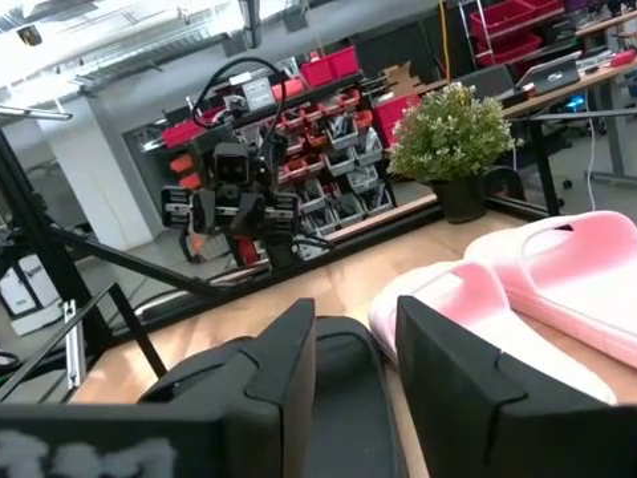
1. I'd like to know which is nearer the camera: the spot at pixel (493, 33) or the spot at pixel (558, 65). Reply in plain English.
The spot at pixel (558, 65) is the nearer one.
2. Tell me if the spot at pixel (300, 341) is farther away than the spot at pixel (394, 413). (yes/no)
no
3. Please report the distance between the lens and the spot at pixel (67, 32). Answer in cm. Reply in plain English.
Estimated at 392 cm.
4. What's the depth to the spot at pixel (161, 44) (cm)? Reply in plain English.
Approximately 457 cm.
